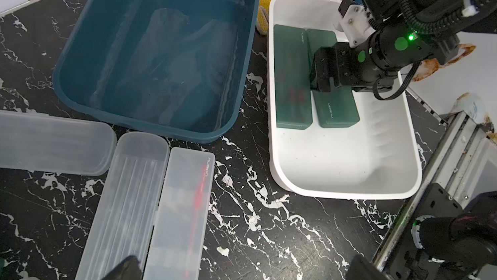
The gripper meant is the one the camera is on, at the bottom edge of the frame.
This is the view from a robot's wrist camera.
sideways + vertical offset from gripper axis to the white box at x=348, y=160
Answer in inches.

right 7.4 in / down 5.0 in

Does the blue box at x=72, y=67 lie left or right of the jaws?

left

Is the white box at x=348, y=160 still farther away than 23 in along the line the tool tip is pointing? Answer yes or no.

no

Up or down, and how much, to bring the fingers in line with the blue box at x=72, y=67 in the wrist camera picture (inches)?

up 1.3 in

